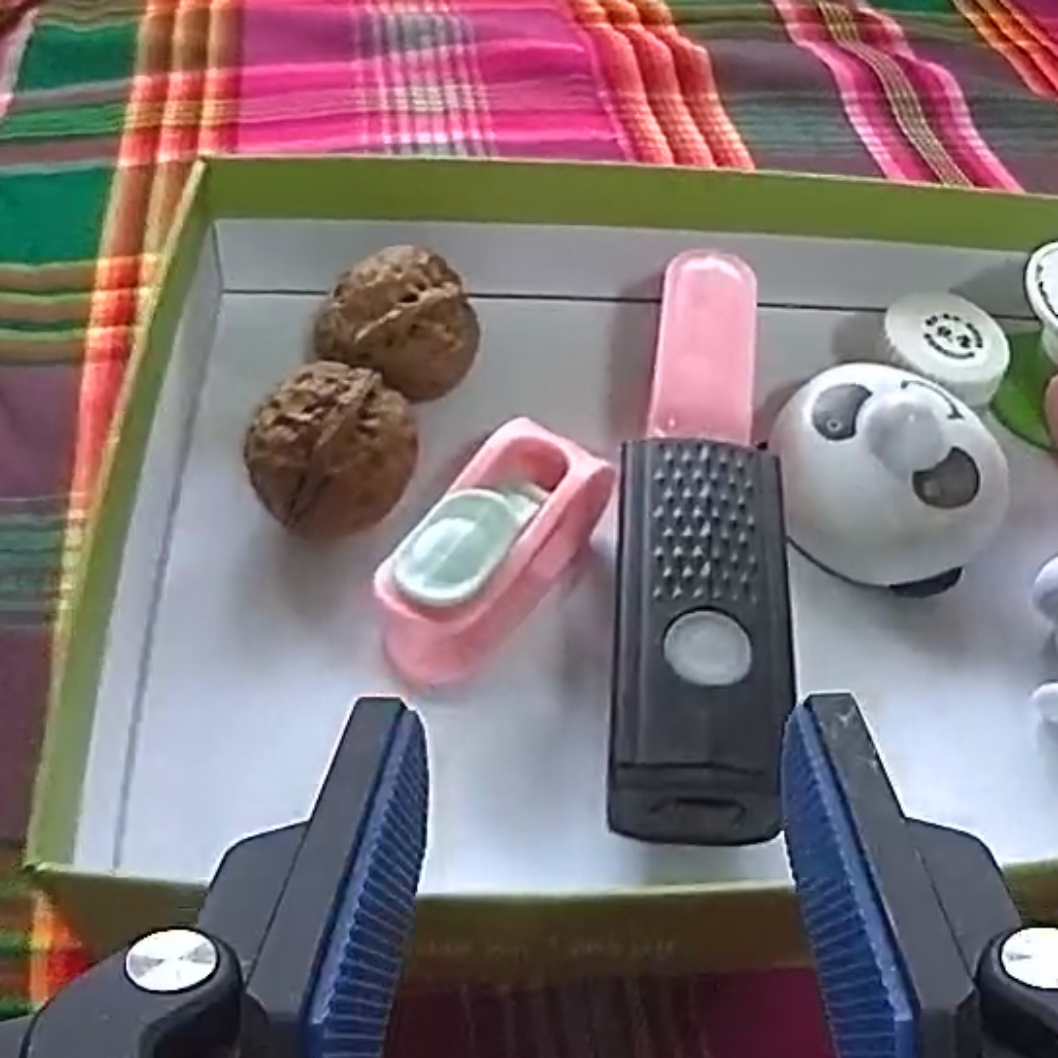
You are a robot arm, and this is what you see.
(1) If the round panda toy were dragged vertically to the bottom of the photo, would the bottom-left quarter contain it?
1: yes
2: no
Solution: 2
(2) Is a left pan the correct fix for the round panda toy being off-centre?
1: yes
2: no
Solution: 2
